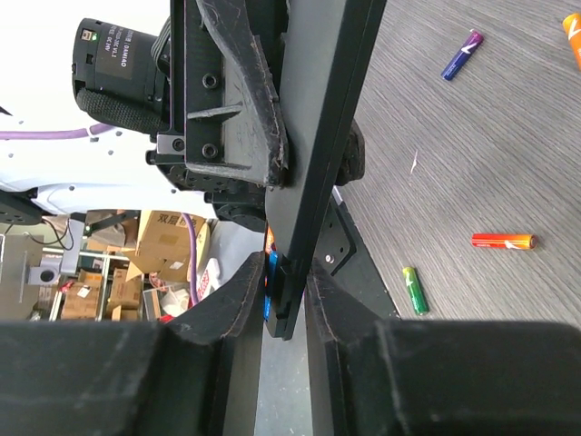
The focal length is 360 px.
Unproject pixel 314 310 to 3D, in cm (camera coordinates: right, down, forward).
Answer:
(0.6, 2.5, 9.6)

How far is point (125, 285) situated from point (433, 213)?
4.048m

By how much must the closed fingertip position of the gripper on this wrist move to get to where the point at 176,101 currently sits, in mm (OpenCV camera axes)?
(-53, -74, 22)

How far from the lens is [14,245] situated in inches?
22.47

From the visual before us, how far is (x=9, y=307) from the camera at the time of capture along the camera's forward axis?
1.870ft

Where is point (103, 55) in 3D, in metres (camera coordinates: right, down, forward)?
(-0.113, -0.098, 0.212)

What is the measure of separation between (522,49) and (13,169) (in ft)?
1.430

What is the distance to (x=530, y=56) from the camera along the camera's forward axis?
26.3 centimetres

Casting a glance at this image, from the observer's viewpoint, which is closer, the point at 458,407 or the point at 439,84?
the point at 458,407

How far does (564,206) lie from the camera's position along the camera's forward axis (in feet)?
0.746

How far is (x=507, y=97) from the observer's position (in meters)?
0.273

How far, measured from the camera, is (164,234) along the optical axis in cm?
93.1

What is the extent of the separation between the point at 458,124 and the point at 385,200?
0.335 ft

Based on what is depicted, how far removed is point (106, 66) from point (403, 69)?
29.6 centimetres

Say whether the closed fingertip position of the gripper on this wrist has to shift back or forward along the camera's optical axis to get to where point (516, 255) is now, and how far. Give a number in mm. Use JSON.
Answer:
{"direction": "forward", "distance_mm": 99}

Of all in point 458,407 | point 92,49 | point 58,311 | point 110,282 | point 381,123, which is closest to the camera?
point 458,407

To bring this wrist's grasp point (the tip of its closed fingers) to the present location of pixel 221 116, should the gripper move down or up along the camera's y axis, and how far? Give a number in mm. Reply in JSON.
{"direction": "up", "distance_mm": 58}

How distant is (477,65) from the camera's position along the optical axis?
0.302 meters

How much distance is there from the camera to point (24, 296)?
2.191 ft

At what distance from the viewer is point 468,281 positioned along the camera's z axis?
0.905 ft

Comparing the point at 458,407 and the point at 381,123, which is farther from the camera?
the point at 381,123

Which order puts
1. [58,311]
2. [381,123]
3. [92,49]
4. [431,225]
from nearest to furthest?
[92,49] → [431,225] → [381,123] → [58,311]

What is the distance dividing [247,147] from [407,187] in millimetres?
266

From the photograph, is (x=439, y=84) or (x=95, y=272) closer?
(x=439, y=84)

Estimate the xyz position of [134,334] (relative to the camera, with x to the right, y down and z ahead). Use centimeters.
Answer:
(-1.8, 1.3, 4.0)

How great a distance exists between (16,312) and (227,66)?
69.2 centimetres

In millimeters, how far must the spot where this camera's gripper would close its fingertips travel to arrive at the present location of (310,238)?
44
